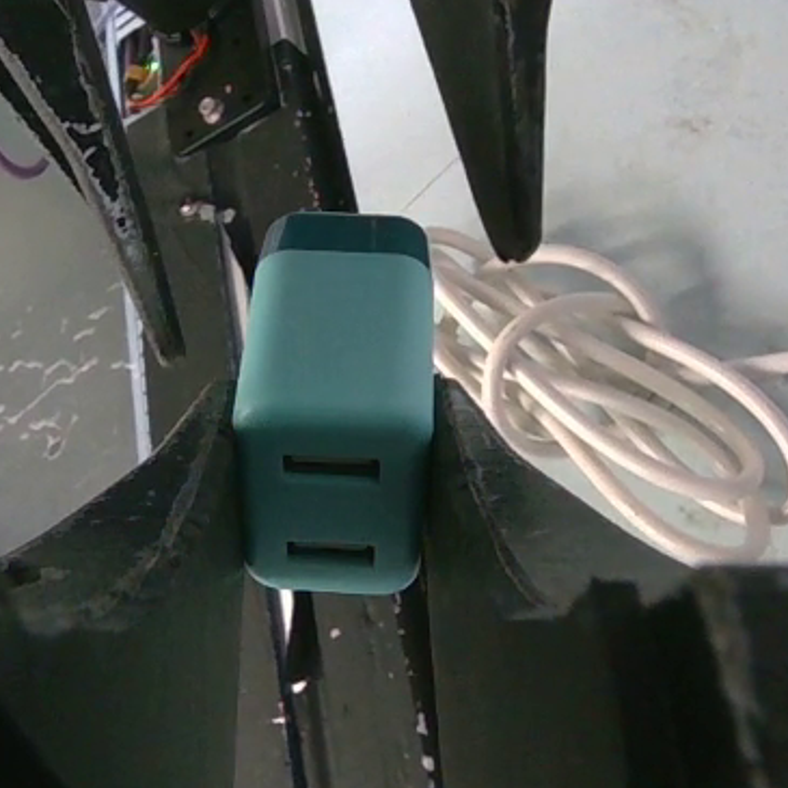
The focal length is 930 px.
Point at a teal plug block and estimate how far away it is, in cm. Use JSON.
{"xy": [335, 378], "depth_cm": 12.0}
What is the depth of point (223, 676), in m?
0.097
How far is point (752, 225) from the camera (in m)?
0.336
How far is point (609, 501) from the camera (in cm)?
32.4
